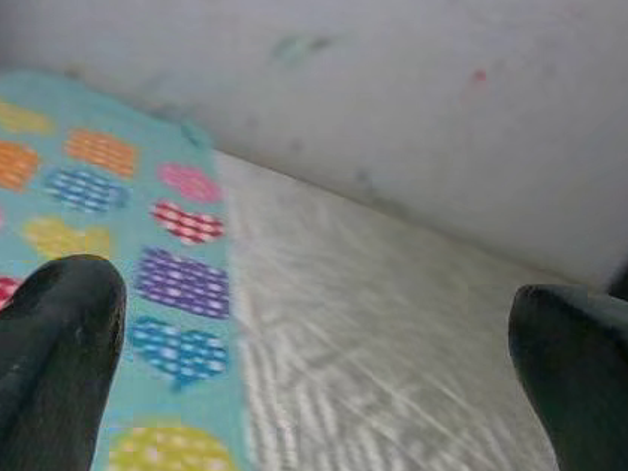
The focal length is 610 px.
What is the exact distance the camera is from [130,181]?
0.96 m

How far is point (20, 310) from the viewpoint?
75 millimetres

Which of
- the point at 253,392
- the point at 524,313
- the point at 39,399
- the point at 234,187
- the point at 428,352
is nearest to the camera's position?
the point at 39,399

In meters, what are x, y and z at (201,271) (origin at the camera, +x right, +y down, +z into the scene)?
(-0.158, 0.051, 0.840)

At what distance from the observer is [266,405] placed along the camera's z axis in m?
0.66

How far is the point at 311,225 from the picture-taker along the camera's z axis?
1.18 m

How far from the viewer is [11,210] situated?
0.74 m

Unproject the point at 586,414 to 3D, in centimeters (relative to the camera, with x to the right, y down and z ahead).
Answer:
(3.6, 2.4, 8.2)

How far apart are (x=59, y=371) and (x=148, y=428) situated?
0.52 metres

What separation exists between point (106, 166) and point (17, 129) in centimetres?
14.4

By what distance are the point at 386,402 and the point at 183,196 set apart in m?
0.48

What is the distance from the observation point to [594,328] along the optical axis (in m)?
0.08

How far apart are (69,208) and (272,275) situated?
311 millimetres

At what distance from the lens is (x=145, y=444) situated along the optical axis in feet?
1.75

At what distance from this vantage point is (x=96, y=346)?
3.28 inches

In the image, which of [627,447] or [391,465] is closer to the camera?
[627,447]

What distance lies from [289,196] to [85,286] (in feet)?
3.87

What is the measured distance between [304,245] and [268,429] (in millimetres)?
485

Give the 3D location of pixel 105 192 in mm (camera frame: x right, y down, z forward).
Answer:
(-311, -64, 892)

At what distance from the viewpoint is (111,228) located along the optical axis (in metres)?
0.82

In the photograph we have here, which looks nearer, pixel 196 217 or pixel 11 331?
pixel 11 331

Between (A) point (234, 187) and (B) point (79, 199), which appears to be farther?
(A) point (234, 187)

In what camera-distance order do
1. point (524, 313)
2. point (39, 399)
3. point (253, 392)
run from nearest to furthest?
point (39, 399)
point (524, 313)
point (253, 392)
